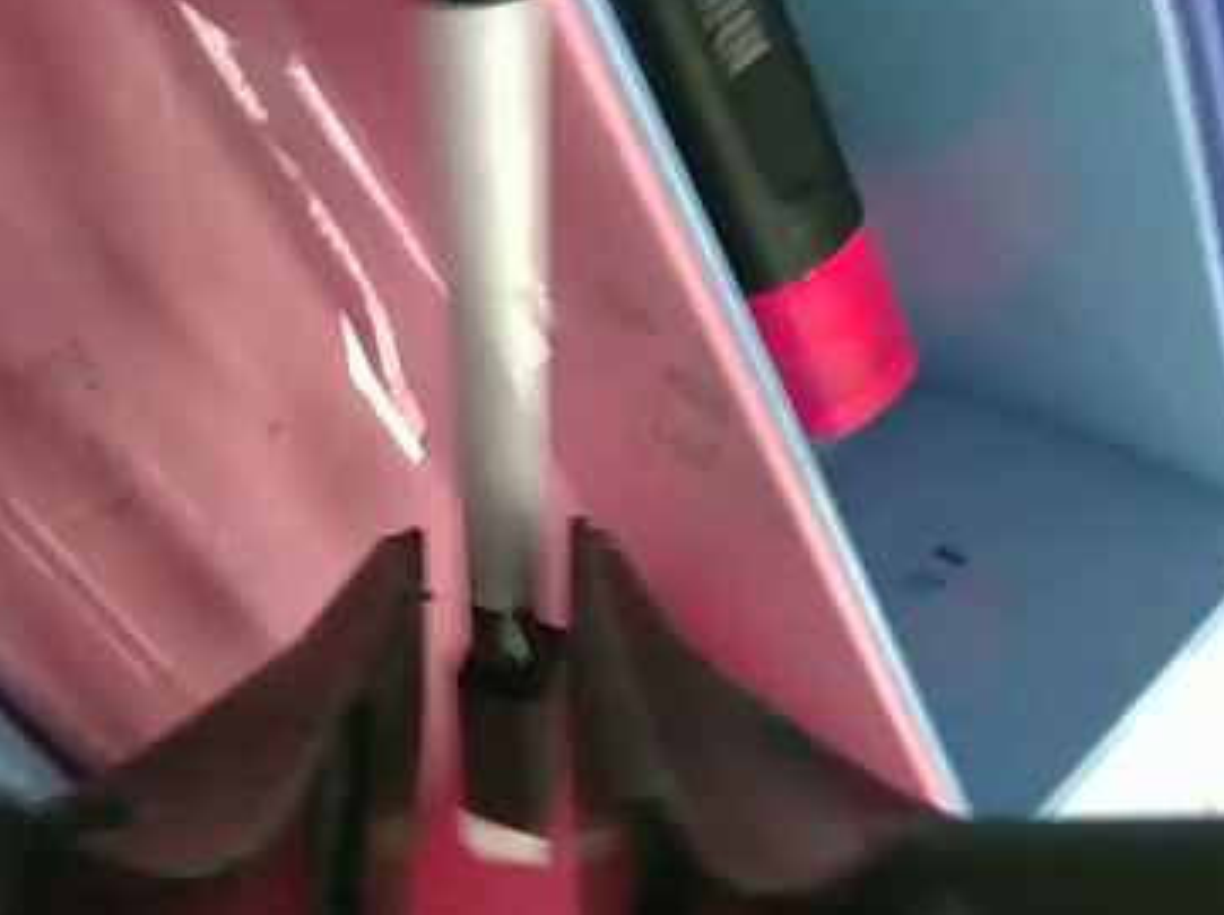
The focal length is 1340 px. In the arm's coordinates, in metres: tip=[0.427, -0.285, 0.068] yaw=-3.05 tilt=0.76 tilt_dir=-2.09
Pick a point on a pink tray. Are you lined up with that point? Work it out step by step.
Pink tray: pixel (45, 255)
Going straight down, the gripper lands at: (489, 561)
Error right in the image ≈ -0.035 m
Error up in the image ≈ 0.030 m
Image right, in the arm's axes = (cos(yaw), sin(yaw)) = (cos(-3.05), sin(-3.05)) = (-0.996, -0.091)
Image up, in the arm's axes = (-sin(yaw), cos(yaw)) = (0.091, -0.996)
Move = error right * image right + error up * image up = -0.035 * (-0.996, -0.091) + 0.030 * (0.091, -0.996) = (0.038, -0.027) m
Target = tip + move = (0.427, -0.285) + (0.038, -0.027) = (0.465, -0.312) m
Length of the move = sqrt(0.038^2 + (-0.027)^2) = 0.047 m
Lined up (within 0.02 m)? 0.047 >= 0.02, so no
